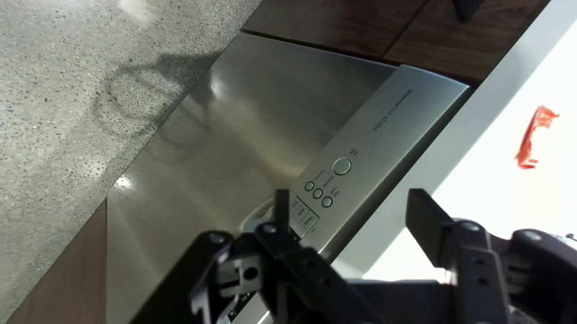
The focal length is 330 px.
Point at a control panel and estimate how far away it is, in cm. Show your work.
Position in the image: (378, 135)
Edge pixels: (300, 237), (433, 75)
Apparent span = √((433 − 300)² + (237 − 75)²) = 210 px
Physical span ≈ 23.1 cm
Distance = focal length × physical span / apparent span = 330 × 23.1 / 210 = 36.3 cm
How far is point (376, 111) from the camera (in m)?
0.383
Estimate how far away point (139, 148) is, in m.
0.991
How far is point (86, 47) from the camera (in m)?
0.841
